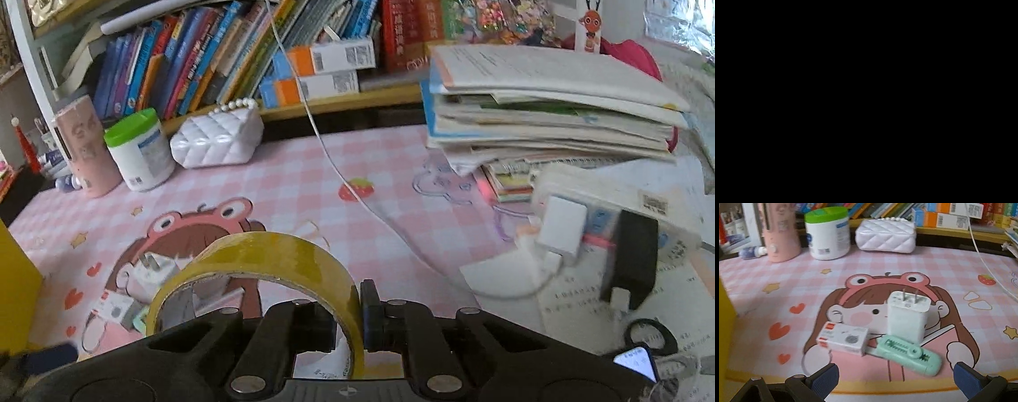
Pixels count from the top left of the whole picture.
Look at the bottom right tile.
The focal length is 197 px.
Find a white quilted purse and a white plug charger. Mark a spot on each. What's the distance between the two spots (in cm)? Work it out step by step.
White quilted purse: pixel (886, 234), depth ≈ 36.5 cm
White plug charger: pixel (907, 317), depth ≈ 20.4 cm
Difference across the image ≈ 16.9 cm
Depth difference = 36.5 − 20.4 = 16.1 cm
Distance = √(difference across the image² + depth difference²) = √(16.9² + 16.1²) = 23.3 cm
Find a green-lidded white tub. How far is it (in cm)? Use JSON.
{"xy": [827, 232], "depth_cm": 33.6}
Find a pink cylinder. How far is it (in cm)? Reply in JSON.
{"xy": [778, 228], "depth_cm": 33.0}
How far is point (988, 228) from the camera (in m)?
0.47
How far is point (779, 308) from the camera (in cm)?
26.2
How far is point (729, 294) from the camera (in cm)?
28.8
